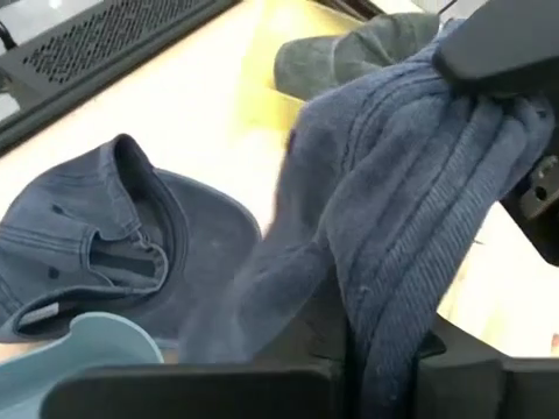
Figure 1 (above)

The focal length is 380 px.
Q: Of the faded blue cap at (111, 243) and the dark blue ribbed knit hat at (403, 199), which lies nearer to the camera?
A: the dark blue ribbed knit hat
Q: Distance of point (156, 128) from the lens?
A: 18.0 inches
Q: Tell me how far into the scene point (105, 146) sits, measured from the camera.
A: 14.9 inches
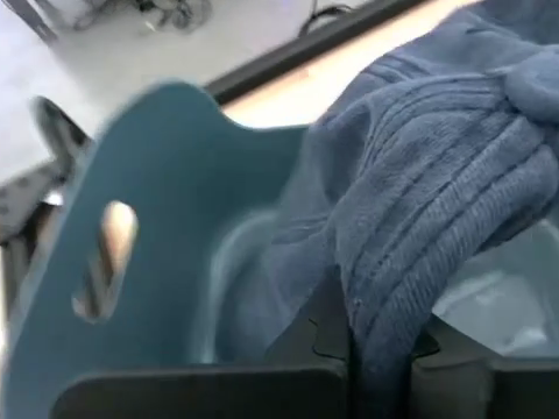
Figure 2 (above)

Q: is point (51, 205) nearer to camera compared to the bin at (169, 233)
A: no
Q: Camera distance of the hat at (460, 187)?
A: 2.8 inches
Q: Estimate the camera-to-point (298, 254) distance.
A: 4.6 inches
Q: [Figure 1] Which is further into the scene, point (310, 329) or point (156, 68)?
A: point (156, 68)
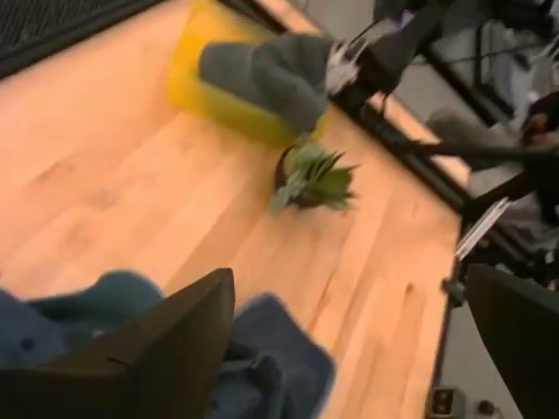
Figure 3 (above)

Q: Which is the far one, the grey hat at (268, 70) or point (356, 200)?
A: point (356, 200)
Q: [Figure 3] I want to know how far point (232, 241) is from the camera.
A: 20.7 inches
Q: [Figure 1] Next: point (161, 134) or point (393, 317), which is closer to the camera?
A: point (393, 317)
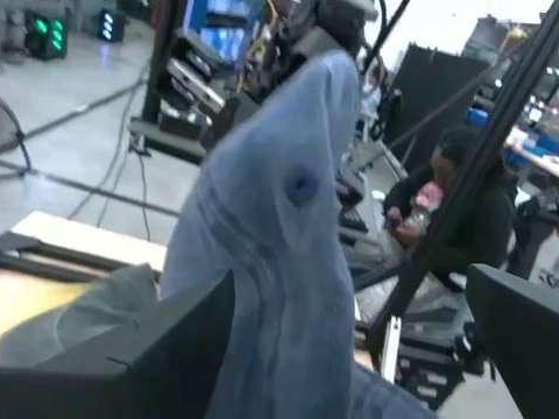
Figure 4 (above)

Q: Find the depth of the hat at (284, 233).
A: 4.3 inches
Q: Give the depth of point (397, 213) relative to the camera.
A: 64.7 inches
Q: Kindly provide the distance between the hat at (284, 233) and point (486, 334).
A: 2.3 inches
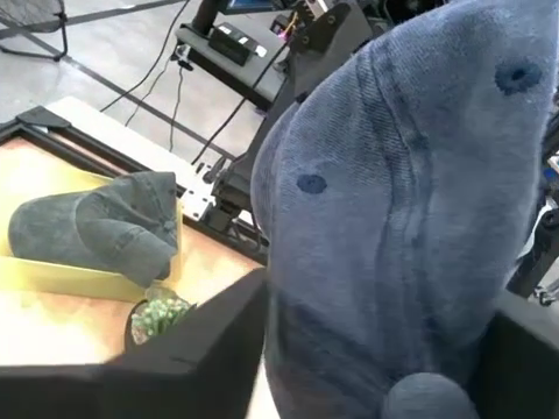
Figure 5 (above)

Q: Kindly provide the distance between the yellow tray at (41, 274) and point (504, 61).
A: 21.3 inches
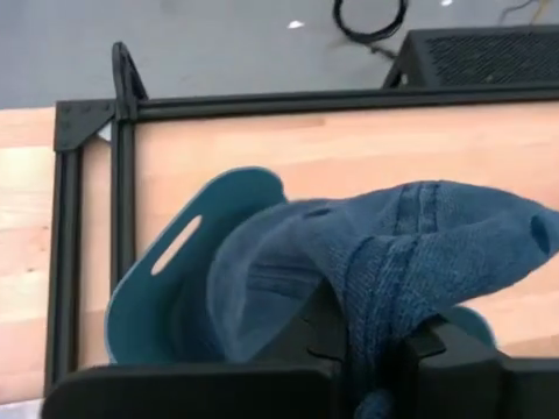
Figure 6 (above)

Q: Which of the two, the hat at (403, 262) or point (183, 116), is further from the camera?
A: point (183, 116)
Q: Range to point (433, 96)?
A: 18.9 inches
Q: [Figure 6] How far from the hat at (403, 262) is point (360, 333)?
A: 0.8 inches
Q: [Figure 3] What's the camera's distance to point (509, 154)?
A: 26.6 inches
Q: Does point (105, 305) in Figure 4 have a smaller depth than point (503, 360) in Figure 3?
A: no
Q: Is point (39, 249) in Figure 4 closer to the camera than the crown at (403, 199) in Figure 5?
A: no
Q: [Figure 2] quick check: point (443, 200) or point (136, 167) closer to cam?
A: point (443, 200)
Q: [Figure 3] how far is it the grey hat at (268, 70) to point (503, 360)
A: 21.1 inches
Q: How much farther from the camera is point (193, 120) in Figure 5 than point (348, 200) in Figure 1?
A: 103.6 inches
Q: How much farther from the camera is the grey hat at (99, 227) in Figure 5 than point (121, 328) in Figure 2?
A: 12.3 inches
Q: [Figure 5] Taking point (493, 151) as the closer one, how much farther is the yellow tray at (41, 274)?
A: 16.2 inches
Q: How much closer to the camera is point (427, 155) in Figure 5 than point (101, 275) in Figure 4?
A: 25.5 inches
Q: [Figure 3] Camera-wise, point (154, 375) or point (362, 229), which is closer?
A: point (154, 375)
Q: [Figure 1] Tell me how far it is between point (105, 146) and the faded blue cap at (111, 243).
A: 3.7 inches
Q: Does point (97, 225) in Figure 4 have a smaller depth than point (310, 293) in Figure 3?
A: no
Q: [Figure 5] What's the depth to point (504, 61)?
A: 2.6 inches
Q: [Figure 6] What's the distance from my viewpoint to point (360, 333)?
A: 2.9 inches
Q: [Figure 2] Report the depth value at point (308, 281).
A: 4.3 inches
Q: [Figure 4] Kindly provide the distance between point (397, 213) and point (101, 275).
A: 49.6 inches
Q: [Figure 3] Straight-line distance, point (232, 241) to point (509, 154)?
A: 21.3 inches
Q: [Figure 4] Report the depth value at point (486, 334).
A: 3.6 inches
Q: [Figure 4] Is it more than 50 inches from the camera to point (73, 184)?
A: yes
